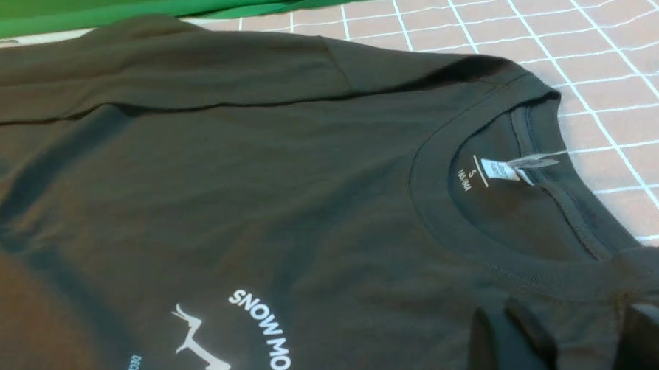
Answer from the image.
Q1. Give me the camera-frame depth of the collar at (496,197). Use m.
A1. Roughly 0.374 m.

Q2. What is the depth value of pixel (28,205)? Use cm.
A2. About 42.2 cm from the camera.

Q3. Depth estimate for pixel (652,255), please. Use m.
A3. Its depth is about 0.318 m.

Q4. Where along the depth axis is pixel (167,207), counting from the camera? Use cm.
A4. I'd say 40.6 cm.

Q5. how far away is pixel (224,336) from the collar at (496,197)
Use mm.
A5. Estimated: 166 mm.

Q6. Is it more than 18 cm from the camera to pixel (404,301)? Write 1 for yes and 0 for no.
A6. 1

